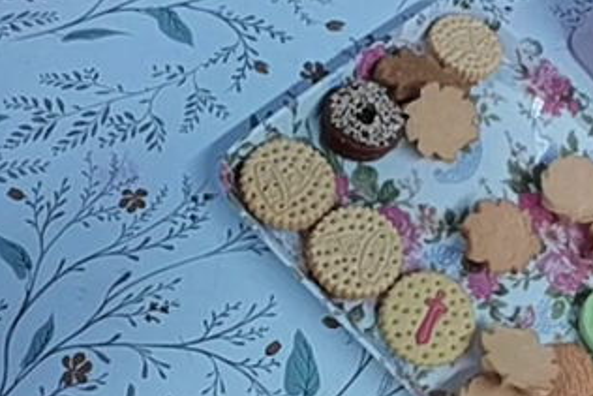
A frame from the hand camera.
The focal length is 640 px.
In the picture, would the dotted round cookie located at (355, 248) be moved right or left to get to the flowered tray located at (539, 117)? -> Right
Given a maximum jaw aperture of 6.8 cm, is the dotted round cookie too wide to be grasped between the jaws? -> No
Which direction on screen, down or up, brings the dotted round cookie to the flowered tray located at (539, 117)? -> Up
